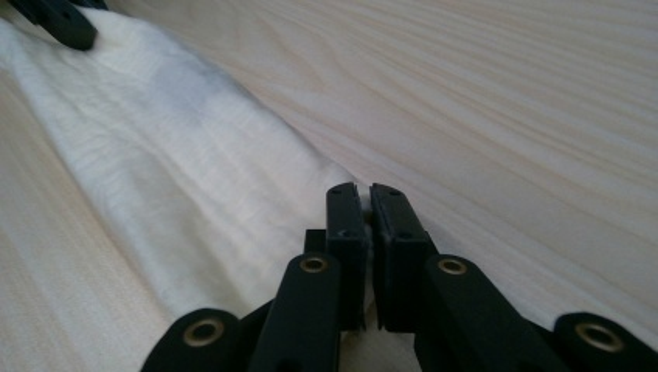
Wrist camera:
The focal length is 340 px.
- At what distance from the camera does the spot at [247, 326] appear?
- 2.4in
- Which is further off, the spot at [244, 192] or the spot at [329, 143]?
- The spot at [329, 143]
- Out of the spot at [235, 41] and the spot at [16, 270], which is closer in?
- The spot at [16, 270]
- At what distance from the camera does the spot at [253, 148] appear?
- 4.8in
- If you stretched a string from the spot at [491, 75] straight to the spot at [329, 143], how long would it be?
- 3.1in
- Please compute the straight-line distance between the spot at [235, 41] and the spot at [253, 148].
- 3.5in
- what is distance of the spot at [491, 75] to the camera
- 5.8in
- Judging from the image, how far is the spot at [244, 192] from the spot at [247, 326]?
- 2.2in
